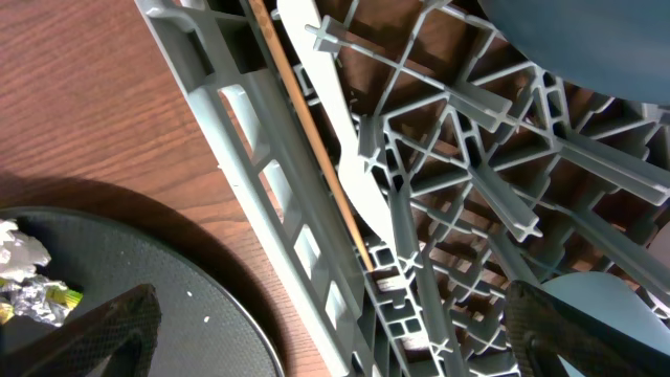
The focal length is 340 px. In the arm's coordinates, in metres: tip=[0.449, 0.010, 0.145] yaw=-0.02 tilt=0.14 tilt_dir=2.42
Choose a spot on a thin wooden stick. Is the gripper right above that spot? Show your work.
Thin wooden stick: pixel (273, 37)
Spot straight below the gripper: (353, 176)
Gap right in the picture ~ -0.049 m
Gap up in the picture ~ 0.080 m
Picture right, in the arm's axes = (cos(yaw), sin(yaw)) = (cos(-0.02), sin(-0.02)) = (1.000, -0.020)
Picture up, in the arm's axes = (-sin(yaw), cos(yaw)) = (0.020, 1.000)
Move = gap right * picture right + gap up * picture up = -0.049 * (1.000, -0.020) + 0.080 * (0.020, 1.000) = (-0.047, 0.081) m
Goal = tip + move = (0.449, 0.010) + (-0.047, 0.081) = (0.402, 0.091) m
Distance to move = sqrt((-0.047)**2 + 0.081**2) = 0.094 m
Lined up (within 0.02 m)? 0.094 >= 0.02, so no
